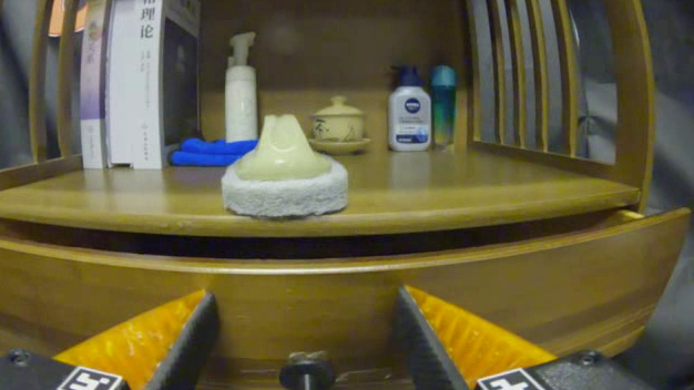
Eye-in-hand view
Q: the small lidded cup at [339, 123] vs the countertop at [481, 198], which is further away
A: The small lidded cup is deeper.
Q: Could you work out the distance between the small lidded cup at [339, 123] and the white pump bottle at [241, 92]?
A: About 14.3 centimeters, straight-line.
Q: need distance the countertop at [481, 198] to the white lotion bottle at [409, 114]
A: 30.1 centimeters or so.
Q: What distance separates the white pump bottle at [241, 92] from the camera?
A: It's roughly 44.5 centimeters from the lens.
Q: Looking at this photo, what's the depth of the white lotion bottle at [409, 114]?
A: Roughly 49.1 centimeters from the viewpoint.
